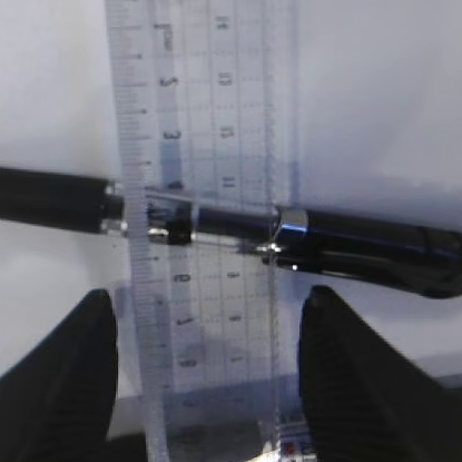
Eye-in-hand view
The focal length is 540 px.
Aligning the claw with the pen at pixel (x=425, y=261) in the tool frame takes 5 centimetres right and 1 centimetre up.
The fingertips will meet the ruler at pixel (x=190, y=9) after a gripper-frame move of 0 centimetres left, 6 centimetres up and 1 centimetre forward.
